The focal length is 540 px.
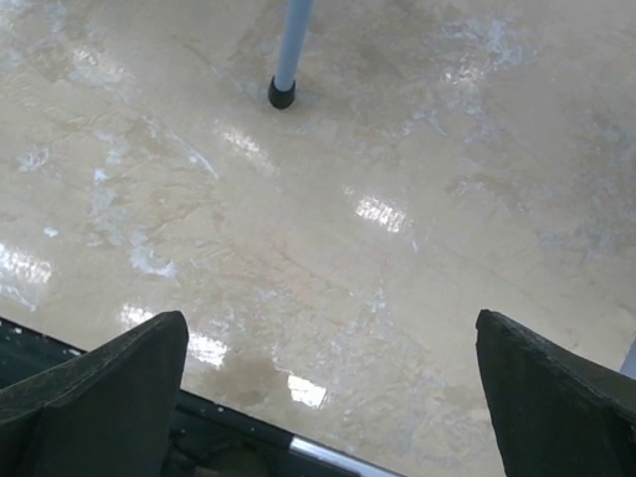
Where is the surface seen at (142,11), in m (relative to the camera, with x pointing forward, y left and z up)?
(0.391, 0.125, 0.161)

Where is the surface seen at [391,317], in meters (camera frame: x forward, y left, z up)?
(0.423, -0.059, -0.062)

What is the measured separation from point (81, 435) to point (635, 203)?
467mm

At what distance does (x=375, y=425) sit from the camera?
427 mm

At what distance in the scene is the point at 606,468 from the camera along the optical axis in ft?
0.25

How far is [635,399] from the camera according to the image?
0.269 feet

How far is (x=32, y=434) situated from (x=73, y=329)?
0.36 m

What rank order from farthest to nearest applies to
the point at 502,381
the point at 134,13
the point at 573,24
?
the point at 573,24 → the point at 134,13 → the point at 502,381

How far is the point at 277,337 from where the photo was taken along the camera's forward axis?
0.41 metres

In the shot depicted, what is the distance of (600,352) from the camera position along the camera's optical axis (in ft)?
1.45

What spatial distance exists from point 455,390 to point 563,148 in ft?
0.70

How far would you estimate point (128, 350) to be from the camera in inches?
4.31

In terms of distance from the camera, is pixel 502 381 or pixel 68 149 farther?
pixel 68 149

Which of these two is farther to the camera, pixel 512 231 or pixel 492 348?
pixel 512 231

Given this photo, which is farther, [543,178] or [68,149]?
[543,178]

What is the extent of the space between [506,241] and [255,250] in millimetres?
199

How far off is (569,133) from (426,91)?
0.12 m

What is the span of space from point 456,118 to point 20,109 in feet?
1.05

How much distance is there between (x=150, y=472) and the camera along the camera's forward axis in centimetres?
11.9

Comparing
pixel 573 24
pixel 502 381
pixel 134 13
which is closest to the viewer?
pixel 502 381

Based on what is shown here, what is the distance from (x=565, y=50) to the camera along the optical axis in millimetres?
424

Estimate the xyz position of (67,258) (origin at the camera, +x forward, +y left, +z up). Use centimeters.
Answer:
(39.6, 18.2, -1.5)

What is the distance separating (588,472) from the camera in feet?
0.27
